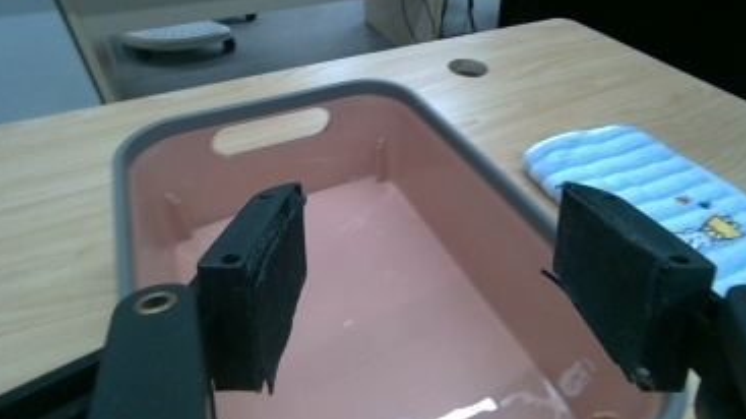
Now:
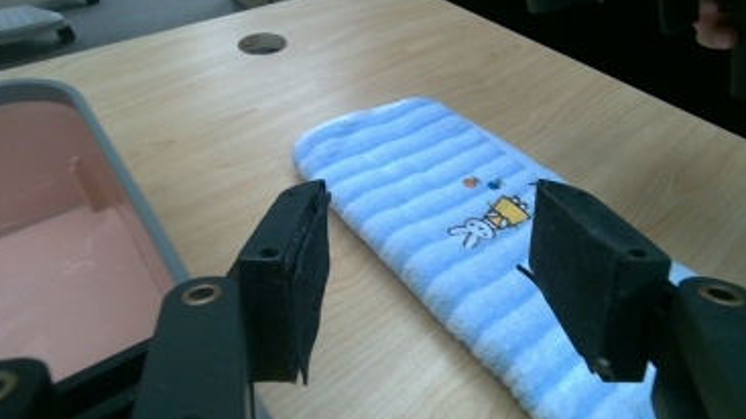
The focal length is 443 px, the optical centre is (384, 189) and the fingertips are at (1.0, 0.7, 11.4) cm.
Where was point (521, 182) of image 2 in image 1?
[730, 206]
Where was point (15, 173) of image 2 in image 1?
[343, 144]
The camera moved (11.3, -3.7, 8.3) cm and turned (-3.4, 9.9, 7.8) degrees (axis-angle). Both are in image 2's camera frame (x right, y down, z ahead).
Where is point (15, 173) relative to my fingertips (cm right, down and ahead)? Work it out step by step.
Same point in image 1: (343, 144)
Lens distortion: small
With the camera's turn undone = (343, 144) rotated by (3.4, -9.9, -7.8) degrees = (255, 127)
Shift in x = 255 - 15 = 240 px
Pixels from centre = 255 - 384 = -129 px
Depth = (focal length * move right - pixels from centre * move ahead) / shift = (443 * 11.3 - (-129) * 8.3) / 240 = (5005.9 - (-1070.7)) / 240 = 6076.6 / 240 = 25.3 cm
Right of the camera: about -21.4 cm
Down from the camera: about -0.9 cm
From the fingertips = (right, down, depth) - fingertips = (-21.4, -0.9, 25.3) - (1.0, 0.7, 11.4) = (-22.4, -1.6, 13.9) cm
If I closed now, would that point be between the fingertips? no
